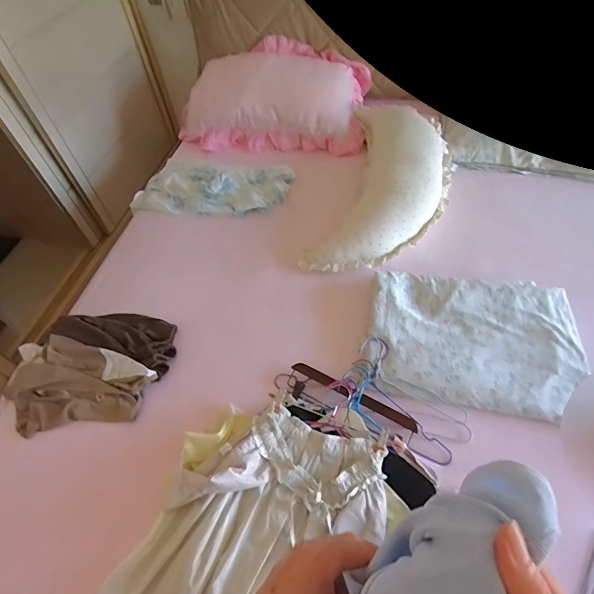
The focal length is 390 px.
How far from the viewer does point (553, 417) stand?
0.831 meters

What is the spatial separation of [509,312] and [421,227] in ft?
1.075

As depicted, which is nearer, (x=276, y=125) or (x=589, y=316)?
(x=589, y=316)

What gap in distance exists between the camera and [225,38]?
65.41 inches

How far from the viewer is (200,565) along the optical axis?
26.79 inches

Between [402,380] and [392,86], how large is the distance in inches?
48.83

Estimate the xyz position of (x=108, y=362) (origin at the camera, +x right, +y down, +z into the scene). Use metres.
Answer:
(-0.467, 0.163, 0.971)

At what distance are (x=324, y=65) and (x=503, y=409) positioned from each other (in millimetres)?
1214

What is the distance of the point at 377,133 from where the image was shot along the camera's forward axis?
4.655 feet

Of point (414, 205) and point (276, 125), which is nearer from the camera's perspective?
point (414, 205)

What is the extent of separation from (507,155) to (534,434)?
91.5 centimetres

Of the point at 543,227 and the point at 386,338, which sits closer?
the point at 386,338

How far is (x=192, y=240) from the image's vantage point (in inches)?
50.51

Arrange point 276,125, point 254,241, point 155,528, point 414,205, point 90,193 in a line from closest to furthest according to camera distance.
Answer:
point 155,528 < point 414,205 < point 254,241 < point 276,125 < point 90,193

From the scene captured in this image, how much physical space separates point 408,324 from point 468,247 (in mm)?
439

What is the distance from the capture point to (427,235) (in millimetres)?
1209

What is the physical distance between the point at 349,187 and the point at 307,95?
39.7 cm

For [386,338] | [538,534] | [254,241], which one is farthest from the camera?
[254,241]

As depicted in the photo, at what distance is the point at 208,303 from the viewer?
1120mm

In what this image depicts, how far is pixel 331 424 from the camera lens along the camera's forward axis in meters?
0.831

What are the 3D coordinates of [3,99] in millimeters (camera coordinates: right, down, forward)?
(-1049, -706, 1397)

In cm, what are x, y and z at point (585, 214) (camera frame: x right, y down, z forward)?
(90.4, -25.9, 122.4)

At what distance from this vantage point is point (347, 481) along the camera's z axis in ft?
2.446
